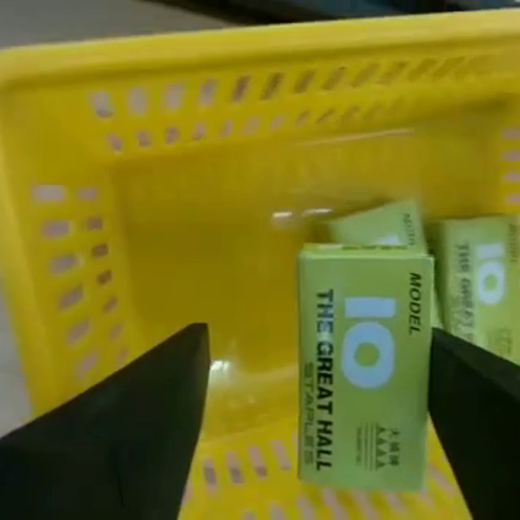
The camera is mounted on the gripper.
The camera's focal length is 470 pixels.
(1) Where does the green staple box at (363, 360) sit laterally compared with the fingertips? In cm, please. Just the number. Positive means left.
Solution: -0.8
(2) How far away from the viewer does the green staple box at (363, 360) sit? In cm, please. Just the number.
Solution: 9.4
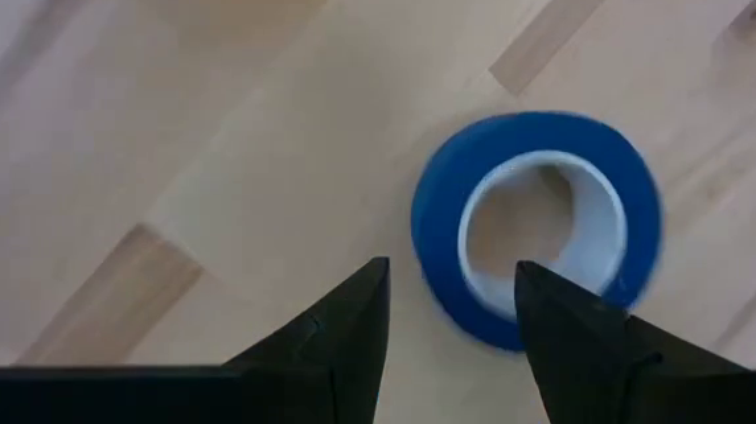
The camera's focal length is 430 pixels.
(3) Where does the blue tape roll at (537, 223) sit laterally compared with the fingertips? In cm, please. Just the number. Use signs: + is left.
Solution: -3.0
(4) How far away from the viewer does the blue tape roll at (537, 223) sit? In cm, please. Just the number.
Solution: 14.1
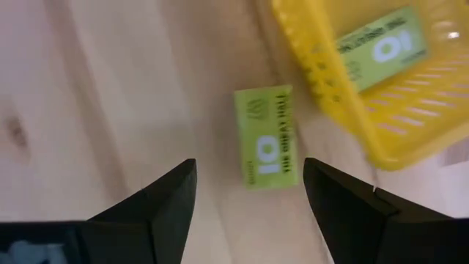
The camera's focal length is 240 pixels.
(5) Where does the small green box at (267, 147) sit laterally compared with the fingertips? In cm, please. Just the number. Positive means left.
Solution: -0.7
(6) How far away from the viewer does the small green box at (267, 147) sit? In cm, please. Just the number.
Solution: 12.3
